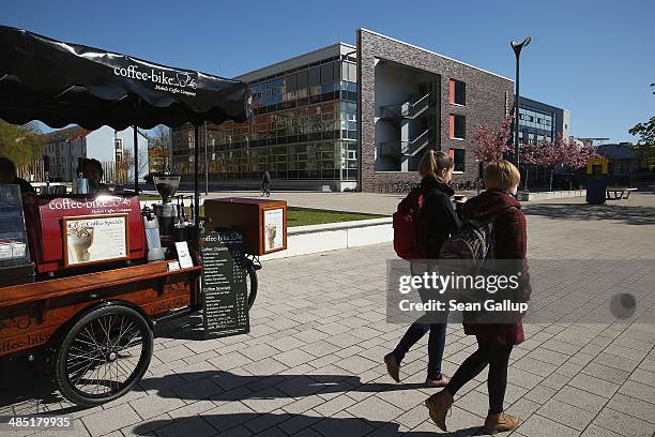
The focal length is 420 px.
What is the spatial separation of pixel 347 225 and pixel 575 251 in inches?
215

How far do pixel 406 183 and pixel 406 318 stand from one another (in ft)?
116

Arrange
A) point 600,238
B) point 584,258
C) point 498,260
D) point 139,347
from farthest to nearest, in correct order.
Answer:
point 600,238
point 584,258
point 139,347
point 498,260

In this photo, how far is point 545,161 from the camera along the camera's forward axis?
49.9 m

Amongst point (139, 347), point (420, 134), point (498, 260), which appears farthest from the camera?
point (420, 134)

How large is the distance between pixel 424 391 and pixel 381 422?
61cm

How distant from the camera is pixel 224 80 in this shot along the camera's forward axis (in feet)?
14.4

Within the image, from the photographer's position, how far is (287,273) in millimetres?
7645

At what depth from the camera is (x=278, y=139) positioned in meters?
44.8

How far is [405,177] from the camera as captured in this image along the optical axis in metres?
41.6

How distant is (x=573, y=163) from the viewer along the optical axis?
53.0 metres

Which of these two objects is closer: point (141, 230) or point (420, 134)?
point (141, 230)

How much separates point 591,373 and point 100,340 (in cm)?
425

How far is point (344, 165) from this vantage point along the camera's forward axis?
38.7 meters

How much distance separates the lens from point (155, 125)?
6270 millimetres

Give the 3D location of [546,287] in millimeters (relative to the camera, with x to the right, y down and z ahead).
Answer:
(3516, 1109, 6793)

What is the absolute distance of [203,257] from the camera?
4.30 m

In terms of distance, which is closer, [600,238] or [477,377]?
[477,377]

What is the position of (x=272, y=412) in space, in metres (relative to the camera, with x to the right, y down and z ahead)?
(-0.41, 1.44, 3.14)

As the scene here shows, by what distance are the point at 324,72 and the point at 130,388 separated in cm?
3875

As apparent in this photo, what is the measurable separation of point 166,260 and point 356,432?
228cm

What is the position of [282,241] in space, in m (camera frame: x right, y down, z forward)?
(-0.54, 0.28, 5.06)

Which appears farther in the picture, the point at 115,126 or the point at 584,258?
the point at 584,258
